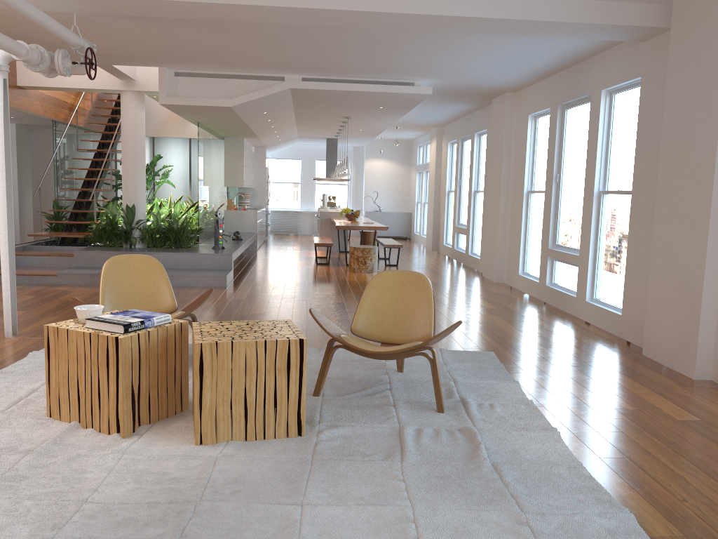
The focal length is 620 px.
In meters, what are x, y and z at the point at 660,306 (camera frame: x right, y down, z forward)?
(2.36, 0.29, 4.88)

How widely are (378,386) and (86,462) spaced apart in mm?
1792

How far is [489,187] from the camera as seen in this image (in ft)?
31.2

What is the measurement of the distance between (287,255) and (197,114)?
3872 mm

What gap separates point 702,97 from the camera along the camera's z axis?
14.4 ft

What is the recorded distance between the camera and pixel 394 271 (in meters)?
4.26

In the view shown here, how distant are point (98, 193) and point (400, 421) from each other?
27.5ft

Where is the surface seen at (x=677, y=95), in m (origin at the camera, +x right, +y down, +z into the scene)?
(2.41, -1.31, 4.70)

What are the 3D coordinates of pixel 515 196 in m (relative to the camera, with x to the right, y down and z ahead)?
(2.19, -1.02, 8.67)

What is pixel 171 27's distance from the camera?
5.72 m

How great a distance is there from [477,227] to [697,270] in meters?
6.47

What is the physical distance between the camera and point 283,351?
3109 mm

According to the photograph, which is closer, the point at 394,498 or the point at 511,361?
the point at 394,498

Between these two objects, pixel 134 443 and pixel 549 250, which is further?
pixel 549 250

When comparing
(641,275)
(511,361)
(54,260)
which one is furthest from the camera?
(54,260)

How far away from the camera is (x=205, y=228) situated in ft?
34.1

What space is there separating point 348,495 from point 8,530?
50.2 inches

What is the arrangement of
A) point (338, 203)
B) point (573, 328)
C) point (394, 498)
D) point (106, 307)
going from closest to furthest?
1. point (394, 498)
2. point (106, 307)
3. point (573, 328)
4. point (338, 203)

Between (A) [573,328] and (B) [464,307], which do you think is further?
(B) [464,307]

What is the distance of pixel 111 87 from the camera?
8673 millimetres

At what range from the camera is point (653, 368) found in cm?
472

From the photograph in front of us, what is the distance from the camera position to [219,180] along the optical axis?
12.0 metres

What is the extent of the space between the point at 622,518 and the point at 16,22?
618 centimetres
